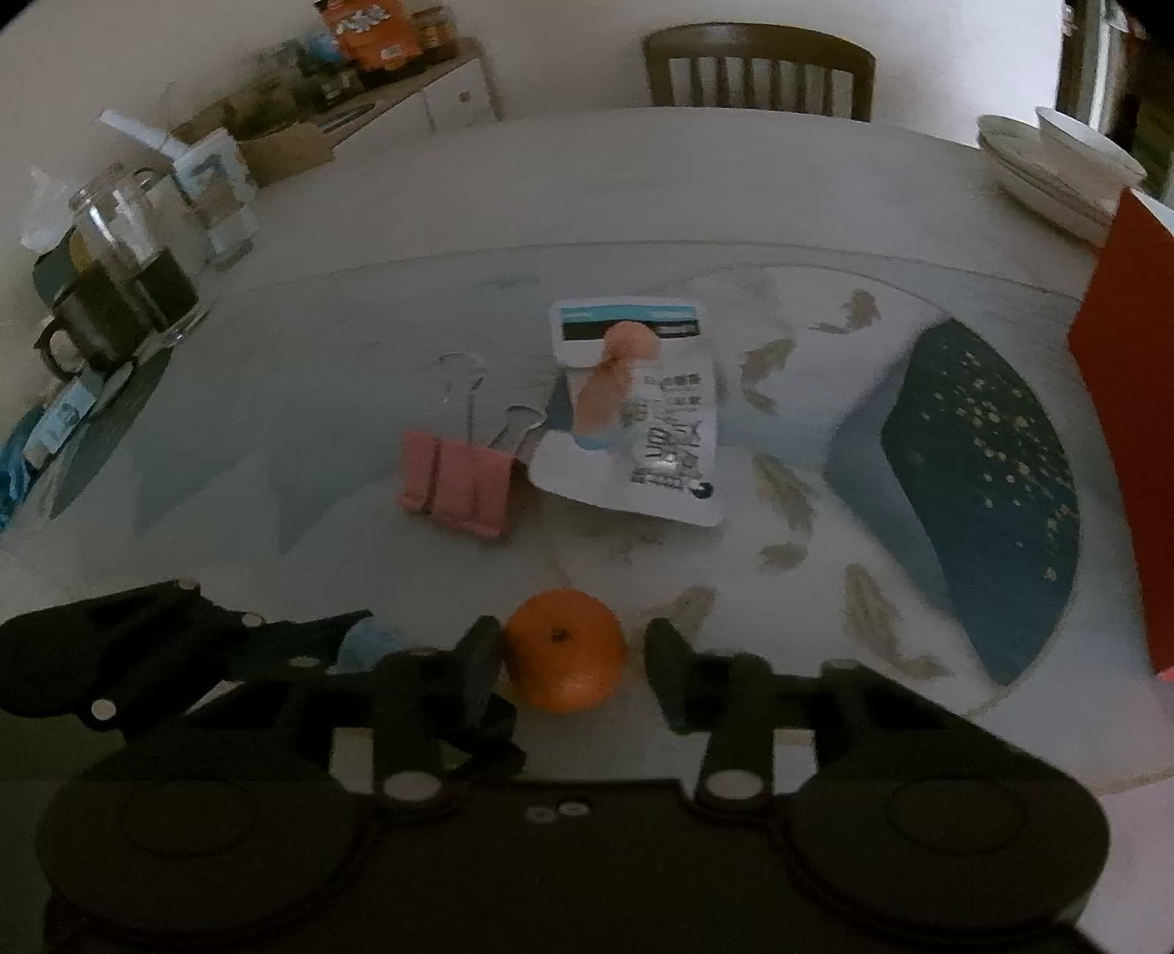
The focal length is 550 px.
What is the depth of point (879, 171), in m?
0.33
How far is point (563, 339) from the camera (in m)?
0.23
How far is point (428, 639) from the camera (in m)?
0.19
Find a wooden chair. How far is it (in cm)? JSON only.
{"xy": [759, 66], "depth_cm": 78.7}
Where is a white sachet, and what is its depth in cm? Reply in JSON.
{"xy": [638, 434], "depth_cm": 19.9}
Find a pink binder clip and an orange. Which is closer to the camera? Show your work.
Pink binder clip: pixel (456, 492), depth ≈ 20.2 cm
Orange: pixel (565, 649), depth ≈ 14.7 cm
Comparison: 14.7 < 20.2
Closer to the camera: orange
